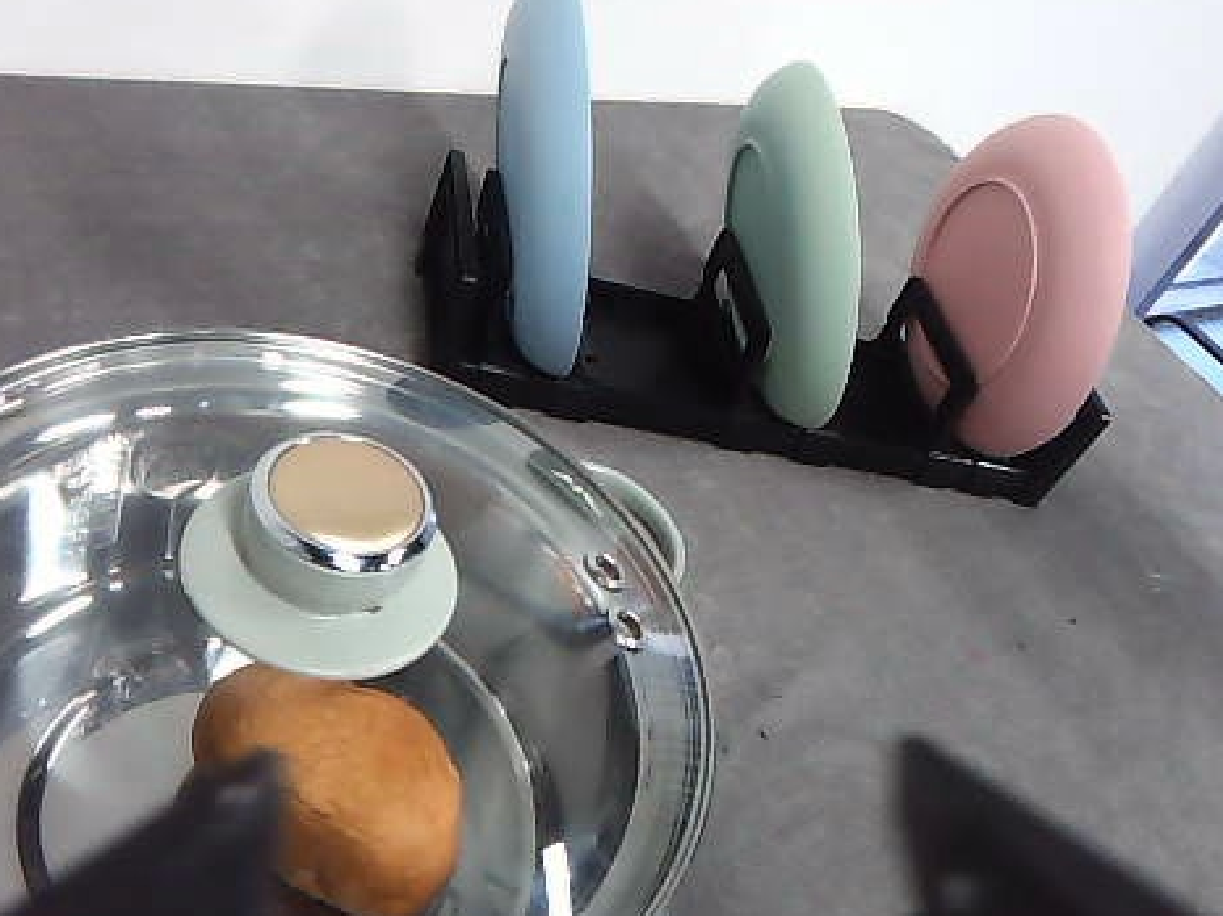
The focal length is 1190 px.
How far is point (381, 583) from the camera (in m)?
0.289
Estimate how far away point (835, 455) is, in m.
0.719
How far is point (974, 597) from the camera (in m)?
0.684
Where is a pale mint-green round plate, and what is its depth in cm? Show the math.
Location: (791, 200)
Edge pixels: (779, 73), (809, 426)
Span in pixels = √((809 - 779)² + (426 - 73)²) = 354 px
True span ≈ 19.2 cm
Distance from the camera = focal length × true span / span in pixels = 1190 × 19.2 / 354 = 64.5 cm
